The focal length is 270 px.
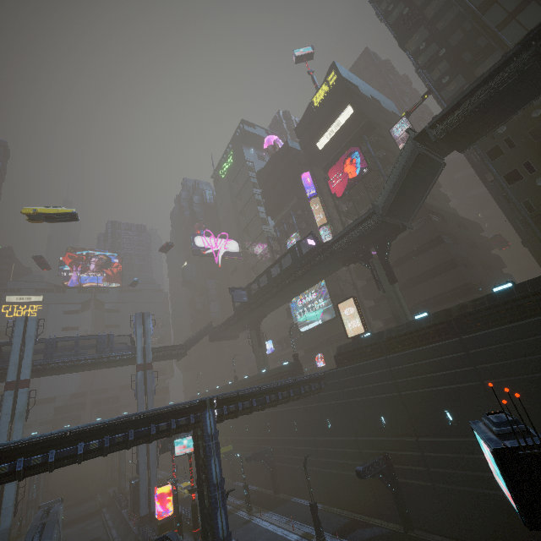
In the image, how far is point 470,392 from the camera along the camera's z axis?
17.6 metres

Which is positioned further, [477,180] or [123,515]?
[477,180]

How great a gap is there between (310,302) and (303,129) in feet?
103

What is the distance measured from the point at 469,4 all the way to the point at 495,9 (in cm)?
274

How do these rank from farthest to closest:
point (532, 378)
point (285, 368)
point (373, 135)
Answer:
point (373, 135) > point (285, 368) > point (532, 378)

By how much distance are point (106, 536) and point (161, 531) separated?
14374 millimetres

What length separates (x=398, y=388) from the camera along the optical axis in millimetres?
21562

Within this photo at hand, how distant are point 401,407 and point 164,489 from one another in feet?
157

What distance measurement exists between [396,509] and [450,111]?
3074cm

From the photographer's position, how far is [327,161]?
4619 cm

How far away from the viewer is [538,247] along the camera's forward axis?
2369 centimetres

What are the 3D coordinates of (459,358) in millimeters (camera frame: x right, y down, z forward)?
(12681, 5929, 18156)

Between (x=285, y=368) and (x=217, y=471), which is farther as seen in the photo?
(x=285, y=368)

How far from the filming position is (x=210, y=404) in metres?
20.9

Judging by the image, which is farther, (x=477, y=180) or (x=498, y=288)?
(x=477, y=180)

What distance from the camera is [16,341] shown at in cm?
3409

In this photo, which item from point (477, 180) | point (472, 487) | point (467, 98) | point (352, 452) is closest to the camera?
point (472, 487)

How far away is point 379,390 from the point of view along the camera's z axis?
22.8 metres

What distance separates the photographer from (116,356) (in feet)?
132

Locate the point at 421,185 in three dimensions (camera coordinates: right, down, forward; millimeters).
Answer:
(13780, -7758, 24703)

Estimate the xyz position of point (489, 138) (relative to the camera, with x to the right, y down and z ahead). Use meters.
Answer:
(20.67, -12.52, 25.59)

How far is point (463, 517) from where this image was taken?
697 inches

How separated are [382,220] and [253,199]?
176ft
